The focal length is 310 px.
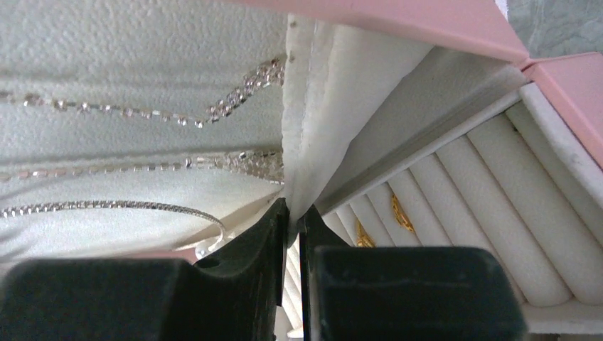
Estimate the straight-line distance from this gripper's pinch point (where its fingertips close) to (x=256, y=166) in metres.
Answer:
0.040

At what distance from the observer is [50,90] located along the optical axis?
0.061 meters

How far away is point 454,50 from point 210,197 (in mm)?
113

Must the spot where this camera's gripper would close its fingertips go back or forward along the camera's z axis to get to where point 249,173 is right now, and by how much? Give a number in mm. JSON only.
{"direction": "back", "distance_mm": 26}

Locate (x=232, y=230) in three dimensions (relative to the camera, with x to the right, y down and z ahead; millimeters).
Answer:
(-47, 39, 195)

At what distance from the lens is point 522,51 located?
0.071 meters

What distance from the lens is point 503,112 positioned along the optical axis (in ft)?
0.304

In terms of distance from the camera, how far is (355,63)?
0.230 ft

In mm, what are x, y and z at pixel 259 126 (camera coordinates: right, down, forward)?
(-15, -13, 94)

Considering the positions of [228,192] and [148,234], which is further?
[148,234]

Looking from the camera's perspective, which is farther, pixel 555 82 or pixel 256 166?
pixel 256 166

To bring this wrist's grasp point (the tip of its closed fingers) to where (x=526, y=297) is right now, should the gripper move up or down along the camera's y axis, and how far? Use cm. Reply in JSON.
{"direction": "down", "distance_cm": 2.4}

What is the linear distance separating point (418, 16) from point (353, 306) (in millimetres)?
51

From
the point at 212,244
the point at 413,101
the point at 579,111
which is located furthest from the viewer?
the point at 212,244

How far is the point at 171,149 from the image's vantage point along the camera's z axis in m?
0.094

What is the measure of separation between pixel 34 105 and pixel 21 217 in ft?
0.243

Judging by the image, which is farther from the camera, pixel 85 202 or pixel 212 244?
pixel 212 244

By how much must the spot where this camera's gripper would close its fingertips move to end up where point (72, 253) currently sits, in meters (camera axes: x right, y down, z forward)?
(-0.123, 0.028, 0.019)

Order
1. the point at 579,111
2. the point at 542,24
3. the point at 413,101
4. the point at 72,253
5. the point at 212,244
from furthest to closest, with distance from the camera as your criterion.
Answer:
the point at 212,244, the point at 72,253, the point at 542,24, the point at 413,101, the point at 579,111

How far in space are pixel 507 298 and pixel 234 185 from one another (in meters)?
0.115

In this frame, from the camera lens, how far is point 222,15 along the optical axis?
2.18 inches

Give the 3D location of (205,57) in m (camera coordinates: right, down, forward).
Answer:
(-0.021, -0.023, 0.063)

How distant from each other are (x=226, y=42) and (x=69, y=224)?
118mm

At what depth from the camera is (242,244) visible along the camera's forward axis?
3.57 inches

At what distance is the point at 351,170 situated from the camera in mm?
130

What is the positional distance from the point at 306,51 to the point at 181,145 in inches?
1.99

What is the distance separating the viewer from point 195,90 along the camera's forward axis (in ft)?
0.236
